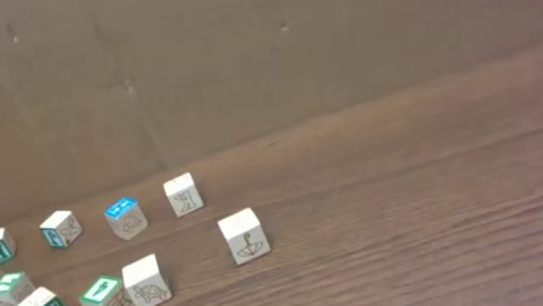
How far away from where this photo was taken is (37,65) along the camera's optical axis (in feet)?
1.90

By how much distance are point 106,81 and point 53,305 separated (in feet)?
0.93

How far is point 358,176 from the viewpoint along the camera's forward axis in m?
0.48

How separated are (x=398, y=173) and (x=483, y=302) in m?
0.16

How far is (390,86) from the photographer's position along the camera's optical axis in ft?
1.99

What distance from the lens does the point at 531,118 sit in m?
0.47

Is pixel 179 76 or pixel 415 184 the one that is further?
pixel 179 76

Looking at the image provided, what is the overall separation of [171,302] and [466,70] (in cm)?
40.1

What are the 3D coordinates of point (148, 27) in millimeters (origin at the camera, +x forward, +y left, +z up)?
(565, 138, 140)

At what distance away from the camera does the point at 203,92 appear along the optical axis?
1.975 feet

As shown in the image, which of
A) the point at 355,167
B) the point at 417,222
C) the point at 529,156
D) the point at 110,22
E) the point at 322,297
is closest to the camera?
the point at 322,297

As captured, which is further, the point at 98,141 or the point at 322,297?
the point at 98,141

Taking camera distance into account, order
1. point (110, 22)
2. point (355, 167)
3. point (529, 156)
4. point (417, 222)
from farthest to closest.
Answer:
point (110, 22)
point (355, 167)
point (529, 156)
point (417, 222)

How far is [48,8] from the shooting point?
1.805 ft

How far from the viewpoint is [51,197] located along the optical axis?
656 mm

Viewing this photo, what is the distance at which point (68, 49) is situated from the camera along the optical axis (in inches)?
22.48

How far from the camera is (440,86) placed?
0.58 m

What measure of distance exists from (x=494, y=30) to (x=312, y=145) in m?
0.22

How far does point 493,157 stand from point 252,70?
265 millimetres

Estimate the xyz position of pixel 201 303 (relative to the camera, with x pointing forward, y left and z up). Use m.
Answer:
(0.392, 0.054, -0.117)

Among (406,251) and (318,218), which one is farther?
(318,218)

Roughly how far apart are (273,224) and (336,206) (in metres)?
0.06

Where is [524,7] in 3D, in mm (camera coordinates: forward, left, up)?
(575, -248, 145)
